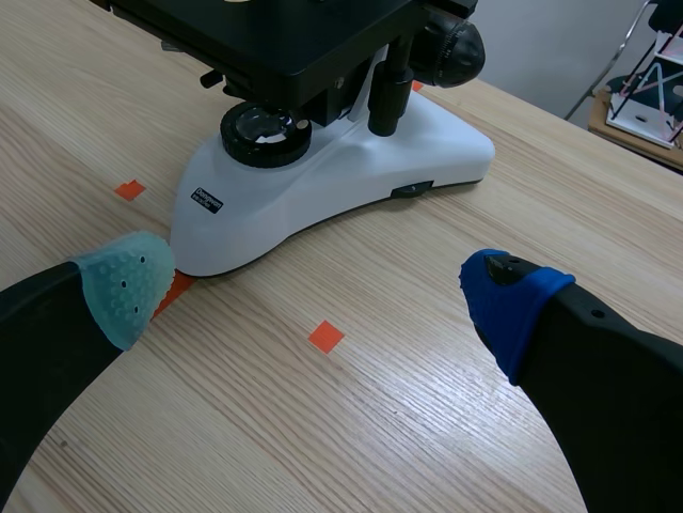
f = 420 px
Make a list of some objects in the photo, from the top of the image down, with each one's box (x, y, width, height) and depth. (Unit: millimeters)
black and white microscope: [93, 0, 401, 277], 298 mm
orange tape square: [114, 180, 31, 21], 357 mm
orange tape square: [154, 270, 42, 46], 314 mm
orange tape square: [308, 321, 37, 33], 305 mm

